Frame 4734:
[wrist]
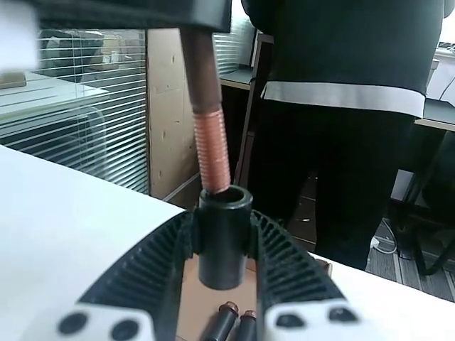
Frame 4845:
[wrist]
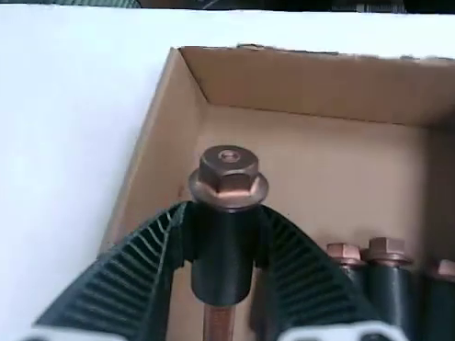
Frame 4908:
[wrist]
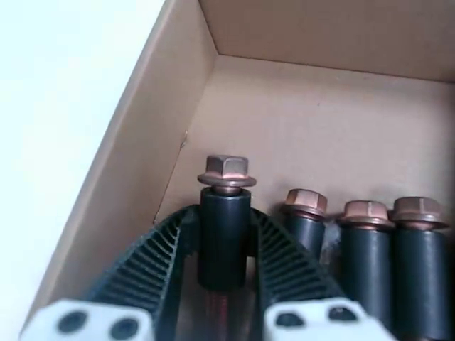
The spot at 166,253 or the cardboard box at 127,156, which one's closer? The spot at 166,253.
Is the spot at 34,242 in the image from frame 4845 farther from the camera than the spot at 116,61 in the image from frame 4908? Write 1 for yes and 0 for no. 1
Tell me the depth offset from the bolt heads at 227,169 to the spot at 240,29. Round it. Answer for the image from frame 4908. ~4cm.
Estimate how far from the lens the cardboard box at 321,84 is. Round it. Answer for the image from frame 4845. ~21cm.
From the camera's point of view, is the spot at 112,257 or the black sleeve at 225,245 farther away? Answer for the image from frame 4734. The spot at 112,257.
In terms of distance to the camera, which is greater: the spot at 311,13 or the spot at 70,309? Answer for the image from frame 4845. The spot at 311,13.
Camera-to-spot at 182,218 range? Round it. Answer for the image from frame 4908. ~12cm.
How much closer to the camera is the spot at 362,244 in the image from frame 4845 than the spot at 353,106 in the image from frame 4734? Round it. 48cm.
